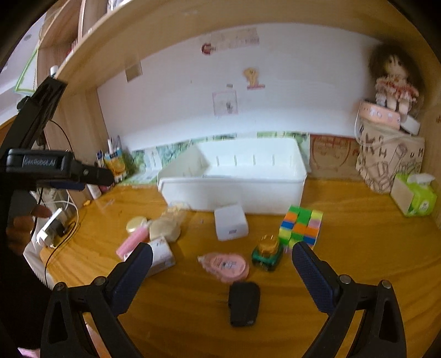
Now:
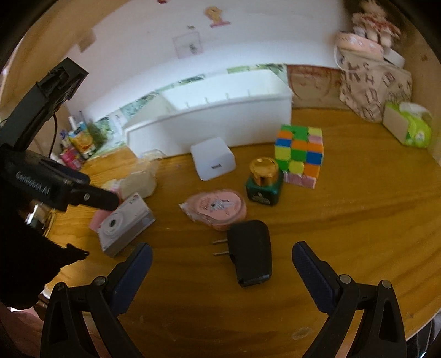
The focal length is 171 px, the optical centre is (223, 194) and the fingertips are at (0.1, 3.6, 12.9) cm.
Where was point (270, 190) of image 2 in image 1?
[269, 261]
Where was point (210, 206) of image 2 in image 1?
[222, 264]
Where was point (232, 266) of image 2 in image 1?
[228, 311]
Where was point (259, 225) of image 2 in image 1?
[254, 287]
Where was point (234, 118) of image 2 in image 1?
[254, 192]
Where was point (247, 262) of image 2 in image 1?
[239, 310]
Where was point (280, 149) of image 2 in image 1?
[283, 230]
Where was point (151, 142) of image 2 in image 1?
[182, 195]
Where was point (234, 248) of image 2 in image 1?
[232, 299]
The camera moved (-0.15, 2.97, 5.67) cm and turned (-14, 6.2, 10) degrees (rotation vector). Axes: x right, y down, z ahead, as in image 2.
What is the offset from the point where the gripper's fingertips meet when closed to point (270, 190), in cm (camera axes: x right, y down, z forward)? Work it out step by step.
In image 1: (269, 261)
Lens distortion: too large to triangulate
Depth ~ 17.0 cm
Right of the camera = (x - centre x) * depth / focal length = (270 - 223) * 17.0 / 171 = 4.7 cm
Down from the camera = (y - centre y) * depth / focal length = (190 - 194) * 17.0 / 171 = -0.4 cm
From the fingertips = (right, down, depth) - fingertips = (4.7, -0.4, 17.0) - (0.1, 3.6, 12.9) = (4.6, -4.0, 4.1) cm
Would closing now pinch that exact spot? no
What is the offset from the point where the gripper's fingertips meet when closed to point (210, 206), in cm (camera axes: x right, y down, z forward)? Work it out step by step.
In image 1: (222, 264)
Lens distortion: too large to triangulate
Depth ~ 18.5 cm
Right of the camera = (x - centre x) * depth / focal length = (210 - 223) * 18.5 / 171 = -1.4 cm
Down from the camera = (y - centre y) * depth / focal length = (206 - 194) * 18.5 / 171 = 1.3 cm
From the fingertips = (right, down, depth) - fingertips = (-1.4, 1.3, 18.5) - (0.1, 3.6, 12.9) = (-1.5, -2.3, 5.6) cm
Would closing now pinch that exact spot? no
